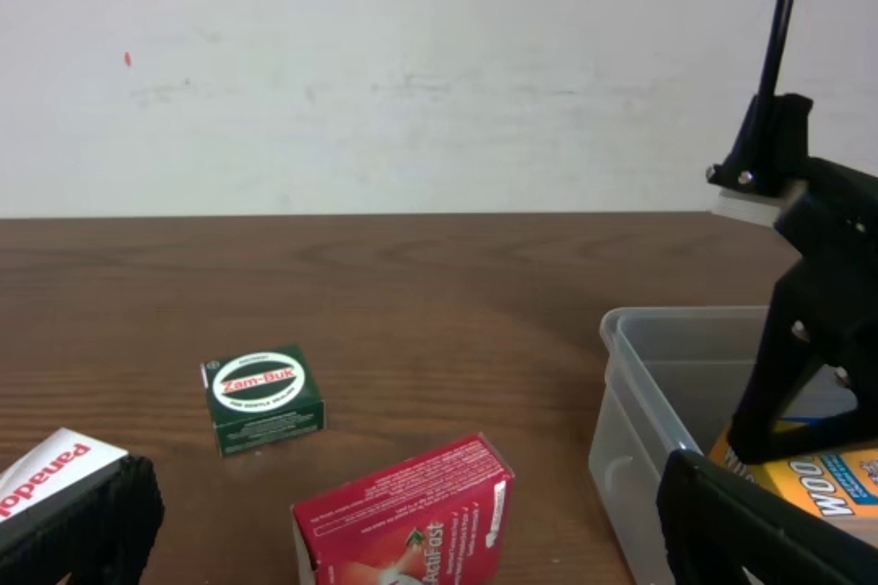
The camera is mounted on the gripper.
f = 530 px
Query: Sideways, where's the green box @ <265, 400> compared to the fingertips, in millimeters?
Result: It's 78 millimeters to the left.
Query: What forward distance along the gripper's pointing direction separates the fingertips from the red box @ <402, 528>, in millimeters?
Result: Estimated 66 millimeters.
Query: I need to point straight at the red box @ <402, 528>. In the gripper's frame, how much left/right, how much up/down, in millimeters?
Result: In gripper coordinates, pointing the fingers straight at the red box @ <402, 528> calls for a shift of 2 millimeters to the right and 92 millimeters down.
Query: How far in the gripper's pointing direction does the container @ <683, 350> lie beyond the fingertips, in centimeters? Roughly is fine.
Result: 17 centimeters.
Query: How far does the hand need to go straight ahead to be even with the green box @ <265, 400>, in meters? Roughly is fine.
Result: Still 0.18 meters.
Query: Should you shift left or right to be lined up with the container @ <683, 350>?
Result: Right.
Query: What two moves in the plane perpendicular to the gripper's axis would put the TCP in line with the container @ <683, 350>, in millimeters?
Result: Move the gripper 153 millimeters to the right and 79 millimeters down.
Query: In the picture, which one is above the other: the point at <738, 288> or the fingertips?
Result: The point at <738, 288> appears above the fingertips in the picture.
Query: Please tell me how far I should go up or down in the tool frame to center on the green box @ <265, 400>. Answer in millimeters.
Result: It's 123 millimeters down in the gripper's frame.
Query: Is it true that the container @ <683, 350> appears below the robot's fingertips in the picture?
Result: No.
